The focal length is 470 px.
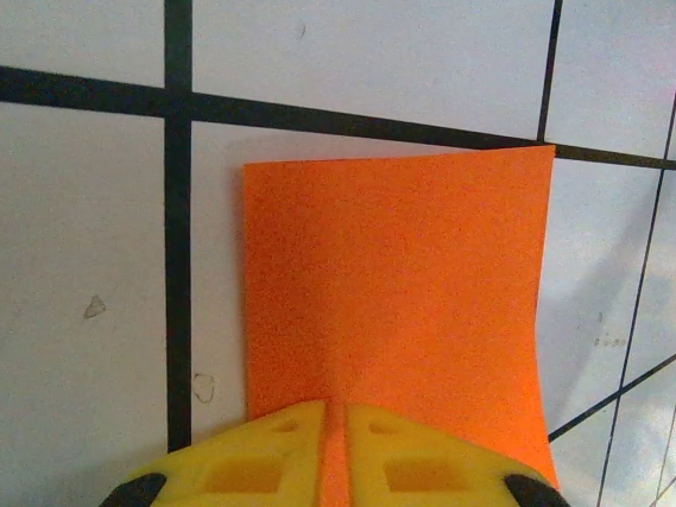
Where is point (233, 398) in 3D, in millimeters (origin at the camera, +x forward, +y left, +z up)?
(80, 18, -25)

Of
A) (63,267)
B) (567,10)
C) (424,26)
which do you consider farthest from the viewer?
(567,10)

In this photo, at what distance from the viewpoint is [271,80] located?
0.074 m

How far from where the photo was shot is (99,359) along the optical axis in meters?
0.065

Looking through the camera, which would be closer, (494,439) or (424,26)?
(424,26)

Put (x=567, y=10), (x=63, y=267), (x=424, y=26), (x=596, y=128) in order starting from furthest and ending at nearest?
1. (x=596, y=128)
2. (x=567, y=10)
3. (x=424, y=26)
4. (x=63, y=267)

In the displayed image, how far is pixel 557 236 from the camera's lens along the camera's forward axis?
0.476 feet

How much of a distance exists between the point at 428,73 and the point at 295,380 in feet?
0.218

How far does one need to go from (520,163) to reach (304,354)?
0.247 feet

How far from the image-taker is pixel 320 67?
0.079 meters

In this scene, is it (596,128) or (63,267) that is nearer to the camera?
(63,267)

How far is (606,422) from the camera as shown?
20.7 centimetres

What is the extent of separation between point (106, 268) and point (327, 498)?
0.068 metres

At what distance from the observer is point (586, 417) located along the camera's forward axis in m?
0.190

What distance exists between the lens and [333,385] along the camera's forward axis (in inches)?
3.71

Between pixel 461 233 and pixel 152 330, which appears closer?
pixel 152 330

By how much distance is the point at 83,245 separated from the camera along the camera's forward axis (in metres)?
0.061

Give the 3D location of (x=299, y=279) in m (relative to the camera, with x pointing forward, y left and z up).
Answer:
(0.084, 0.007, -0.005)

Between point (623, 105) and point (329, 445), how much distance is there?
0.145 meters

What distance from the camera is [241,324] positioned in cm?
7.9

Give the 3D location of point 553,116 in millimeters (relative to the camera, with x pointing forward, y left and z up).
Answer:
(130, -59, 38)

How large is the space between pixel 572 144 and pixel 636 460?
198 mm

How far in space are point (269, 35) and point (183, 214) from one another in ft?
0.101
